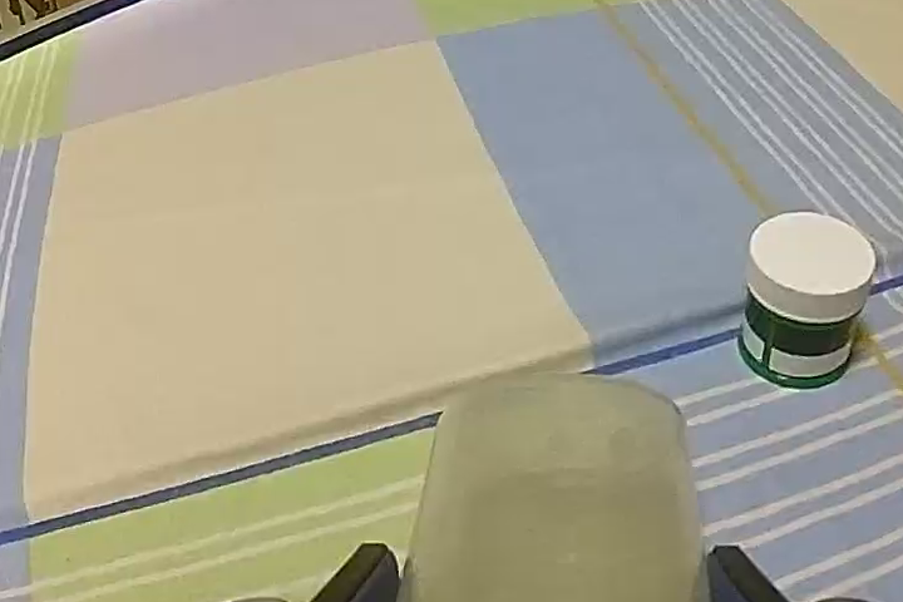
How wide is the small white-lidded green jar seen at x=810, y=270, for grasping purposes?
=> Approximately 1.1 inches.
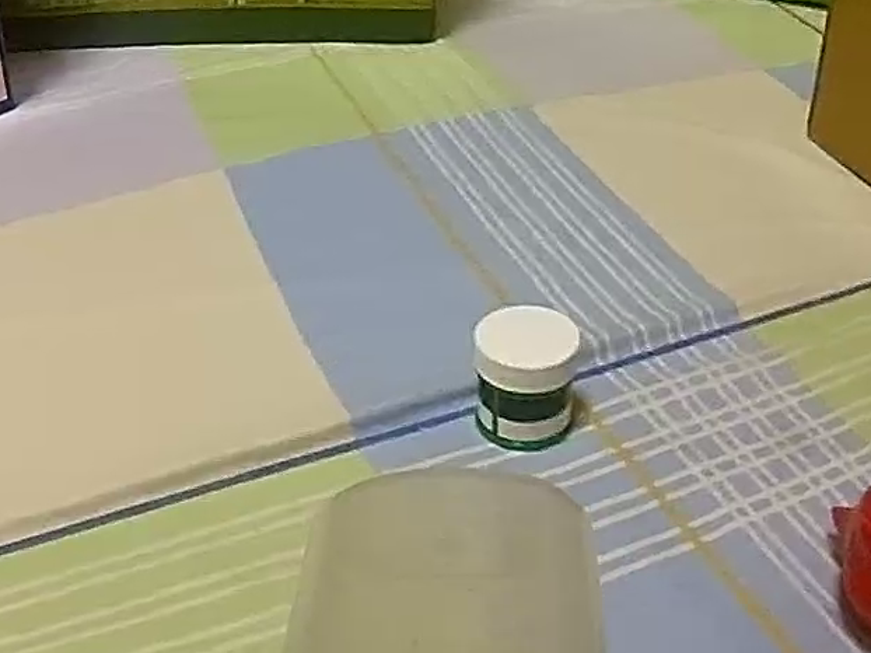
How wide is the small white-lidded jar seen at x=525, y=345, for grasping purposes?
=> Approximately 1.1 inches.
